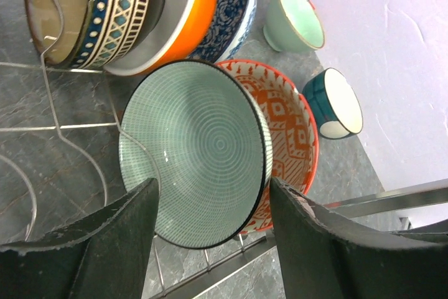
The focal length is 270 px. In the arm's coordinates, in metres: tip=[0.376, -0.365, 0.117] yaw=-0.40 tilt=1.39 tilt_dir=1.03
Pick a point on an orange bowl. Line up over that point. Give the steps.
Orange bowl: pixel (176, 35)
Where the gripper would land: (173, 201)
Offset right in the picture ~ -0.037 m
Offset up in the picture ~ 0.077 m
Picture right, in the arm's axes = (cos(yaw), sin(yaw)) = (cos(-0.40), sin(-0.40)) = (0.921, -0.389)
Picture up, in the arm's axes = (-sin(yaw), cos(yaw)) = (0.389, 0.921)
Move = offset right * picture right + offset up * picture up = -0.037 * (0.921, -0.389) + 0.077 * (0.389, 0.921) = (-0.004, 0.085) m
Goal = tip + move = (0.376, -0.365) + (-0.004, 0.085) = (0.372, -0.280) m
Length of the move = sqrt((-0.004)**2 + 0.085**2) = 0.085 m
Lined up before moving (within 0.02 m)? 0.085 >= 0.02, so no
